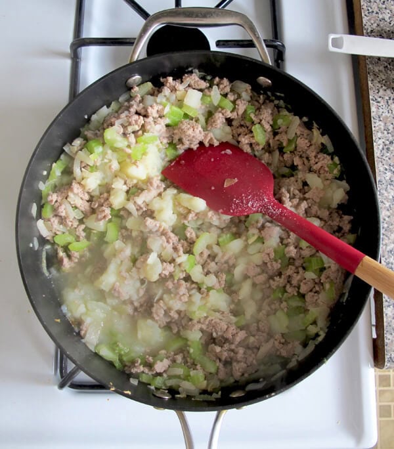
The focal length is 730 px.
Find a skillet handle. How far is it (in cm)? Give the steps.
Pixel: (199, 21)
Edge pixels: (144, 25), (257, 29)
Span in the image = sqrt((257 - 144)**2 + (29 - 25)**2) = 113 px
True span ~ 9.1 cm
Depth = focal length * true span / span in the image = 730 * 9.1 / 113 = 58.8 cm
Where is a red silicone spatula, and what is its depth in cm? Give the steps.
Pixel: (255, 195)
Edge pixels: (182, 154), (393, 282)
Span in the image = sqrt((393 - 182)**2 + (282 - 154)**2) = 247 px
True span ~ 21.2 cm
Depth = focal length * true span / span in the image = 730 * 21.2 / 247 = 62.7 cm
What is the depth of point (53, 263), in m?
0.636
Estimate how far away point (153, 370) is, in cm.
62.3
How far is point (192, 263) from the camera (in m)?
0.627
